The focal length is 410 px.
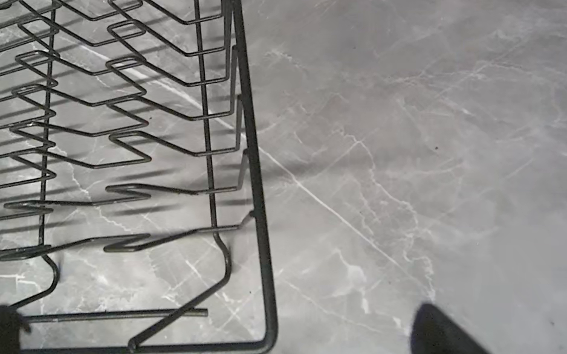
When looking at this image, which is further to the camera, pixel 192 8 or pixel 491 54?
pixel 192 8

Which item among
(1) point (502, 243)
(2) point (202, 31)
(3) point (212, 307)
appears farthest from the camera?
(2) point (202, 31)

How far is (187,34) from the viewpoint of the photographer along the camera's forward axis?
0.330 meters

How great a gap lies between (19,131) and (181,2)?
190mm

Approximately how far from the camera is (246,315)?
0.296 metres

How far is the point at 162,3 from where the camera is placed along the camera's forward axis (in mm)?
338

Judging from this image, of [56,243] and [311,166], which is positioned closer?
[311,166]

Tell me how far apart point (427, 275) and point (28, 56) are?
381 mm

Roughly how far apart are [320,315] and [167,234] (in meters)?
0.118

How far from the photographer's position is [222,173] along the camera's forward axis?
31.0 centimetres

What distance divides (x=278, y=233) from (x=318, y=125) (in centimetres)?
7.6

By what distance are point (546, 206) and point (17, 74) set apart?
0.440 meters

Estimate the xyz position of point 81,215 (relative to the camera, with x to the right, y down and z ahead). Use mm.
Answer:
(-169, 31, 330)

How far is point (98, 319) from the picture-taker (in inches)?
12.50

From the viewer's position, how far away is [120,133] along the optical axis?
0.328m

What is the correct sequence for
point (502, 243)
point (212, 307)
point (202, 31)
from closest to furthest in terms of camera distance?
point (502, 243) < point (212, 307) < point (202, 31)

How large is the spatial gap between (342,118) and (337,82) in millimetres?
26

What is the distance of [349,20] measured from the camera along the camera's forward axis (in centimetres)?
30.3

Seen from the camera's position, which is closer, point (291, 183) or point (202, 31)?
point (291, 183)

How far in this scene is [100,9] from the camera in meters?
0.353

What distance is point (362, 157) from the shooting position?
0.291 meters

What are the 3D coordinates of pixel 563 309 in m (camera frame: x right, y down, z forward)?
(0.145, 0.062, 0.265)

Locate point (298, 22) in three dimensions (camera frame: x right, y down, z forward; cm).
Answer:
(1.2, -11.4, 31.1)
